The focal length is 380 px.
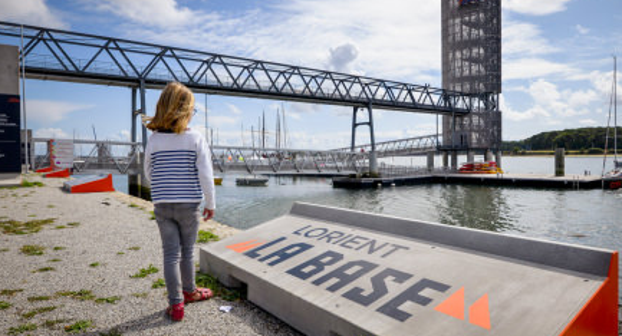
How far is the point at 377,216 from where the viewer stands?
4535 millimetres

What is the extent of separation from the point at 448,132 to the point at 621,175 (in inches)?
1081

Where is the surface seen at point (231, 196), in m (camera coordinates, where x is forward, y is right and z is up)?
(33.97, -6.96, -2.53)

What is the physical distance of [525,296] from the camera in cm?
267

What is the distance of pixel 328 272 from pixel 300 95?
137 ft

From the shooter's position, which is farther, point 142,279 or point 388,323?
point 142,279

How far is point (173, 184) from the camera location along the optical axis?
348 cm

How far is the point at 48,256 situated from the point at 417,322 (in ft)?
20.2

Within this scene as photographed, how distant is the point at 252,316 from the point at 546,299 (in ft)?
8.52

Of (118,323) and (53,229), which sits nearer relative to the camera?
(118,323)

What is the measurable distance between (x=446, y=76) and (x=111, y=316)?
6428cm

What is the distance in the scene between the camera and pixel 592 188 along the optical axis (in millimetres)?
35210

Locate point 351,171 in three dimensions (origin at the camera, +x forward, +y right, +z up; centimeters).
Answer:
(4638, 507, -48)

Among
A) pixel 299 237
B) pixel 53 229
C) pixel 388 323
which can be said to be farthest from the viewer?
pixel 53 229

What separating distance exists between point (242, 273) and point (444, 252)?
2.18 m

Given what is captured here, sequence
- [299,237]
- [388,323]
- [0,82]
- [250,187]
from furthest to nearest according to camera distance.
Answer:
[250,187] > [0,82] > [299,237] > [388,323]

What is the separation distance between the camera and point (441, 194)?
3533cm

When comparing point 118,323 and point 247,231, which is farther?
point 247,231

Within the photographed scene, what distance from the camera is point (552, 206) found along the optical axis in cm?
2496

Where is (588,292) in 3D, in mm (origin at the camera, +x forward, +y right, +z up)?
(2548, 1943, -871)

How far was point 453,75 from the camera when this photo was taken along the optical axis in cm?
5995

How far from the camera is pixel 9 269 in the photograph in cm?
556

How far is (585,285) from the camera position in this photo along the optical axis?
263cm
